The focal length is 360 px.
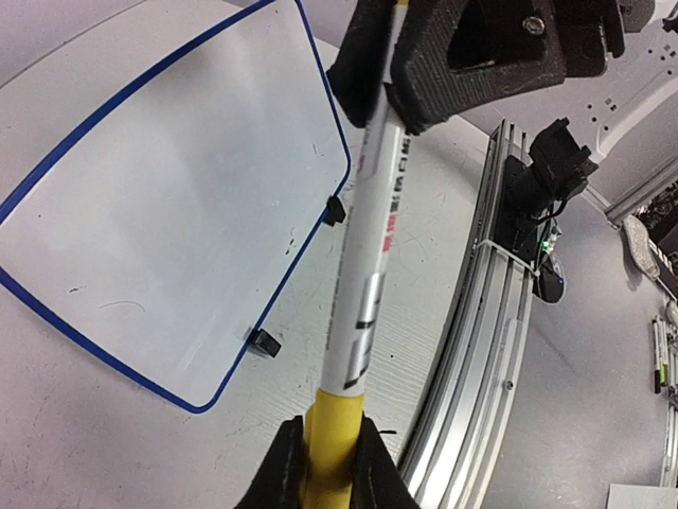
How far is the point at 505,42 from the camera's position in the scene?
0.09 m

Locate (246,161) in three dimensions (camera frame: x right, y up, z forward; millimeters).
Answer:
(-61, 63, 253)

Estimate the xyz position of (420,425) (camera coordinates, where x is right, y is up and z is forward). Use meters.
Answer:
(0.087, -0.171, 0.312)

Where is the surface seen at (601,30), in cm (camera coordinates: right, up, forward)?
(9.3, 7.5, 8.3)

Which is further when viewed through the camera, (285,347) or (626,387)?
(626,387)

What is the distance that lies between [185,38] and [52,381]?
1.720 feet

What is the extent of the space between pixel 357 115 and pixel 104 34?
2.083 feet

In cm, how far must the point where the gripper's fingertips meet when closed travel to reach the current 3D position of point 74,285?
14.6

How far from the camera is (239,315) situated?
0.27 m

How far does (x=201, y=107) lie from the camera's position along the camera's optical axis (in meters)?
0.21

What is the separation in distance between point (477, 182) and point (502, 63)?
463 millimetres

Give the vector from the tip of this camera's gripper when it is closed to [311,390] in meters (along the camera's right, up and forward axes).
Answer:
(-0.016, -0.075, 0.211)

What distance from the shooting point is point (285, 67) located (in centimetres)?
27.0

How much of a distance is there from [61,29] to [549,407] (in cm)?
93.7

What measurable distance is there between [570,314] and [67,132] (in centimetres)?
72.0

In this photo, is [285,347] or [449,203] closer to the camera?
[285,347]

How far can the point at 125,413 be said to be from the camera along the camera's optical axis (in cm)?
24.9

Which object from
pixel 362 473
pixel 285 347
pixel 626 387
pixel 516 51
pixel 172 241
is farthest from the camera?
pixel 626 387

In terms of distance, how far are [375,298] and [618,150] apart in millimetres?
703

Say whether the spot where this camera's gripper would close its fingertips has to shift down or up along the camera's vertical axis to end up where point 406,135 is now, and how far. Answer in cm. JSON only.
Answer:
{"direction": "up", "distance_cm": 7.6}

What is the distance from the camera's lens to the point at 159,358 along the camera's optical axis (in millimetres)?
208

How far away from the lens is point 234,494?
0.24 metres

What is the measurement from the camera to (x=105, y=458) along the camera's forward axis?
224 millimetres

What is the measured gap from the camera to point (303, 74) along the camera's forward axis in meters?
0.29

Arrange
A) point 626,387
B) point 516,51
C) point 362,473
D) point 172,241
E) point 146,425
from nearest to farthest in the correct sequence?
point 362,473 < point 516,51 < point 172,241 < point 146,425 < point 626,387

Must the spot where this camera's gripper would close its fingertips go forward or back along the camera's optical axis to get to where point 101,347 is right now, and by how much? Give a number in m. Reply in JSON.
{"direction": "forward", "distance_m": 0.076}

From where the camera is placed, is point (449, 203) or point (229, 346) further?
point (449, 203)
